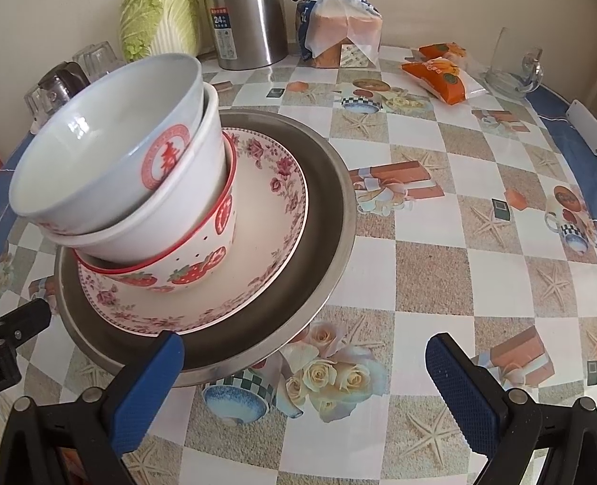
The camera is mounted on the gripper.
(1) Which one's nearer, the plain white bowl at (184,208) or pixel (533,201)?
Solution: The plain white bowl at (184,208).
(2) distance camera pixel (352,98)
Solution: 342 millimetres.
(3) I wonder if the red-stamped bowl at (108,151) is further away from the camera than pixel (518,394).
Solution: Yes.
